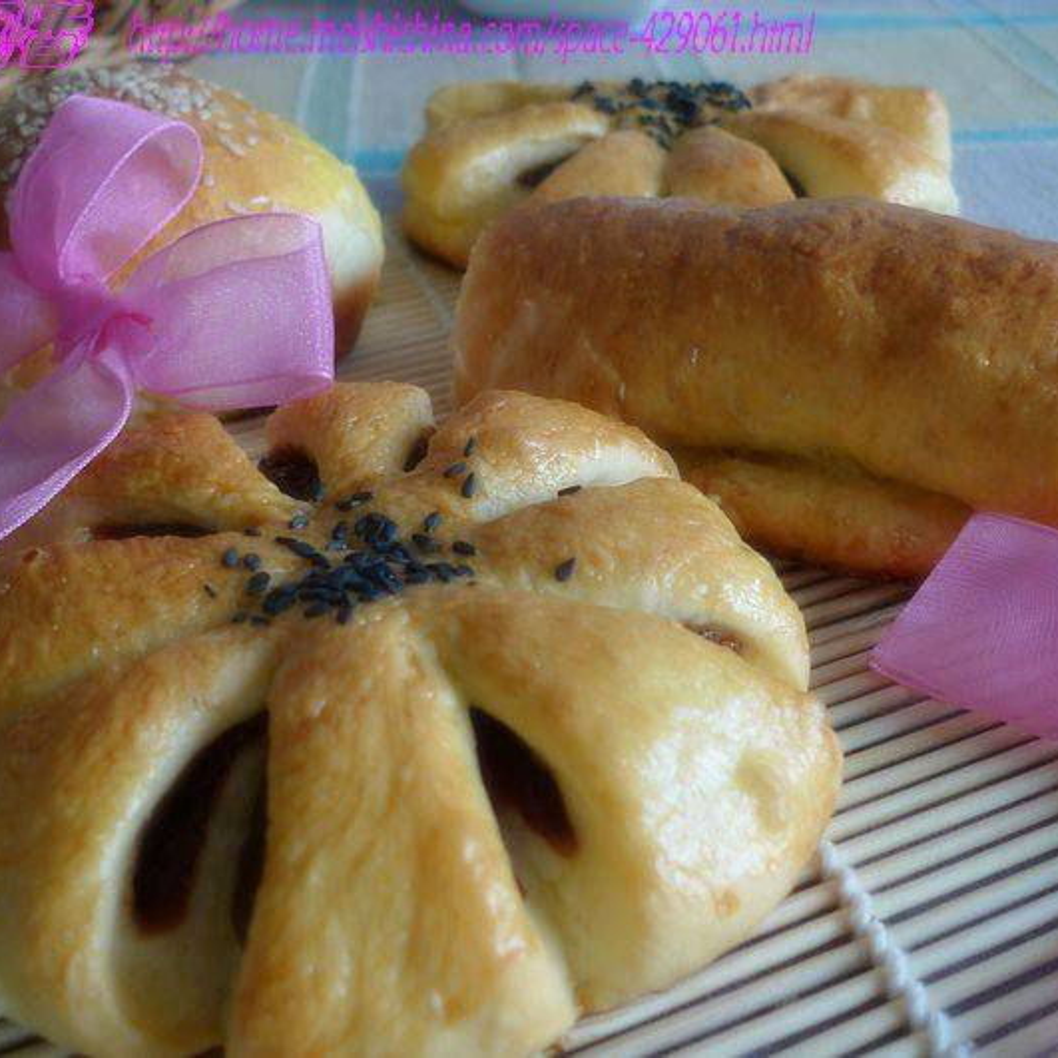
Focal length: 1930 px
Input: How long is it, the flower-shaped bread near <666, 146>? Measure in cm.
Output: 10.1 cm.
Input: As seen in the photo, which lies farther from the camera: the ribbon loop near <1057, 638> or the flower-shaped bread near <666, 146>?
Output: The flower-shaped bread.
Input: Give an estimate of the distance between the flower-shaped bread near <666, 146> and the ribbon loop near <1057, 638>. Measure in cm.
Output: 15.3 cm.
